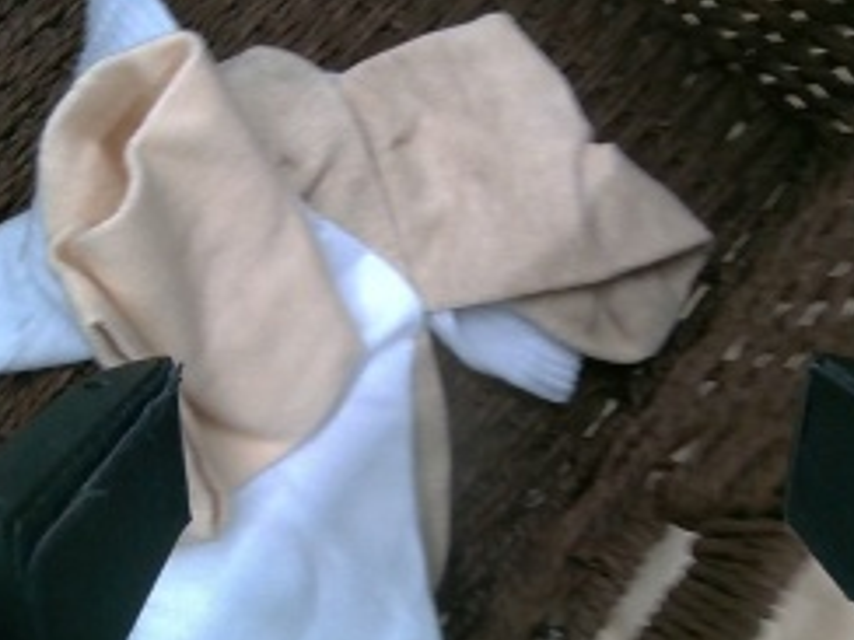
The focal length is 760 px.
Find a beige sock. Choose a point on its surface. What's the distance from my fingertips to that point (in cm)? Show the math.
Where the fingertips would meet: at (478, 397), depth ≈ 11.4 cm
Beige sock: at (187, 267), depth ≈ 17.5 cm
Forward = object depth - fingertip depth = 17.5 - 11.4 = 6.1 cm
Right of the fingertips ≈ -6.2 cm
Down from the fingertips ≈ -2.6 cm
Distance = √(forward² + right² + down²) = √(6.1² + (-6.2)² + (-2.6)²) = 9.1 cm
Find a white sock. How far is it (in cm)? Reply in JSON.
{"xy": [285, 617], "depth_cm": 19.6}
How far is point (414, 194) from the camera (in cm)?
22.1
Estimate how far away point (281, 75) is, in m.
0.208
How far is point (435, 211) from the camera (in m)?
0.224
